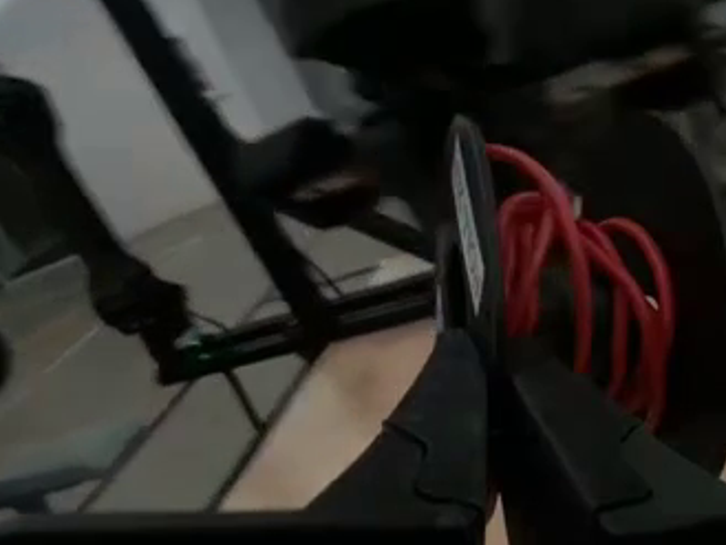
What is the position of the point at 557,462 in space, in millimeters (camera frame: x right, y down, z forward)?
(18, 18, 67)

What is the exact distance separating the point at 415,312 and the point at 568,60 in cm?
53.4

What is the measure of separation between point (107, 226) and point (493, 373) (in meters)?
0.90

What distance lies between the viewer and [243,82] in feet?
18.12

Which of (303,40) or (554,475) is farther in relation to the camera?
(303,40)

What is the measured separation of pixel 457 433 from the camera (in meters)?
0.07

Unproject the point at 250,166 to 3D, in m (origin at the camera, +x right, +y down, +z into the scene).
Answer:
(-0.047, -0.045, 0.305)

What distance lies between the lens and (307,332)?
824 mm

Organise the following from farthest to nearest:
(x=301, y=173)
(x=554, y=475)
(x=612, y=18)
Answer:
(x=301, y=173) → (x=612, y=18) → (x=554, y=475)

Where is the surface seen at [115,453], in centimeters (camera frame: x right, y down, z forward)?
(-28.8, 21.2, 87.6)

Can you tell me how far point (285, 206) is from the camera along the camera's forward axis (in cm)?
31.5

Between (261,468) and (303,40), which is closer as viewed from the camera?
(303,40)

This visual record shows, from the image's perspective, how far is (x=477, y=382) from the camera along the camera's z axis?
0.274 feet

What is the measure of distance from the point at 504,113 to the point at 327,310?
0.59 meters

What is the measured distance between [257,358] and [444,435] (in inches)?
33.16

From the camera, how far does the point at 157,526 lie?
38 mm

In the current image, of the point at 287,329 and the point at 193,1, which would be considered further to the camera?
the point at 193,1

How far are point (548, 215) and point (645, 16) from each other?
12.8cm

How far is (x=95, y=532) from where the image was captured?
0.120ft

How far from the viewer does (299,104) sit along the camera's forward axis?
5756 mm

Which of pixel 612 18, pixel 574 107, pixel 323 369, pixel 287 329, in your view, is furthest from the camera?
pixel 287 329

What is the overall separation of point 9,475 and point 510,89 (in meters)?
0.91

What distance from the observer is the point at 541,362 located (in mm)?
90
